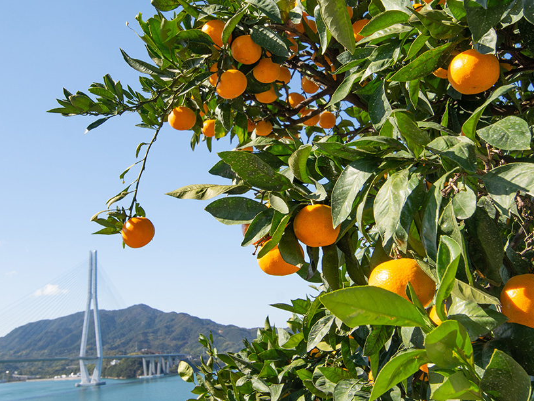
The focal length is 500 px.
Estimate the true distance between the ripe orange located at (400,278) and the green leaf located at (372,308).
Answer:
16.6 centimetres
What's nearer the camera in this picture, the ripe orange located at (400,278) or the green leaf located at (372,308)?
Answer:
The green leaf
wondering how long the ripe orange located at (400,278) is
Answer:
7.3 centimetres
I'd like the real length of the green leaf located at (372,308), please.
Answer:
9.1 centimetres
